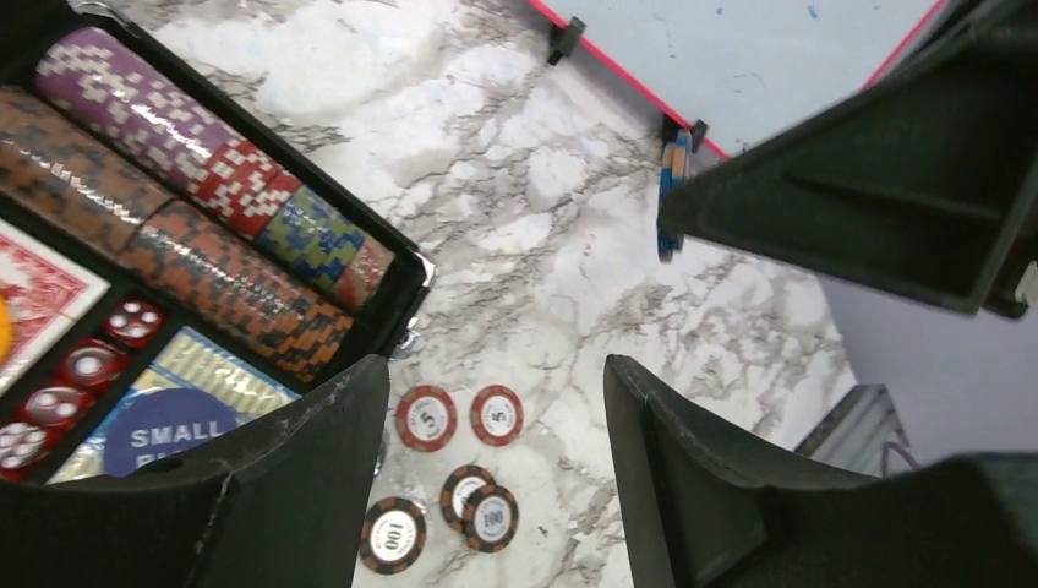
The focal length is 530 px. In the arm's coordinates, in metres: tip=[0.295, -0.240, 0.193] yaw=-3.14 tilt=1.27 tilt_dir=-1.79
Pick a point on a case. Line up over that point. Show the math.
Case: pixel (383, 321)
Where the gripper would land: (316, 422)
Error right in the picture ≈ 0.018 m
Error up in the picture ≈ 0.050 m
Picture right, in the arm's axes = (cos(yaw), sin(yaw)) = (cos(-3.14), sin(-3.14)) = (-1.000, -0.002)
Picture up, in the arm's axes = (-sin(yaw), cos(yaw)) = (0.002, -1.000)
Move = error right · picture right + error up · picture up = 0.018 · (-1.000, -0.002) + 0.050 · (0.002, -1.000) = (-0.018, -0.050) m
Target = tip + move = (0.295, -0.240) + (-0.018, -0.050) = (0.277, -0.290) m
Length of the move = √((-0.018)² + (-0.050)²) = 0.053 m
Already lined up (within 0.02 m)? 0.053 ≥ 0.02, so no
